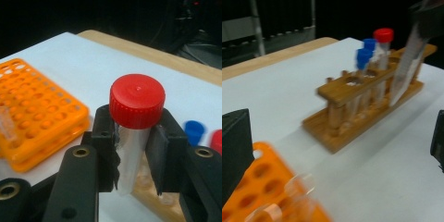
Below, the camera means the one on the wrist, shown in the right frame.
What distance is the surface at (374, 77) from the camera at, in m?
0.256 metres

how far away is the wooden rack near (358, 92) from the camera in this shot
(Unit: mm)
233 millimetres

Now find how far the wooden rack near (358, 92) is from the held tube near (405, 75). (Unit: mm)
54 millimetres

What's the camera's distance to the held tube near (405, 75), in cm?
20.6 centimetres

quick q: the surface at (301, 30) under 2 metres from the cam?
no

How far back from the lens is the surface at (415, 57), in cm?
19.5 centimetres

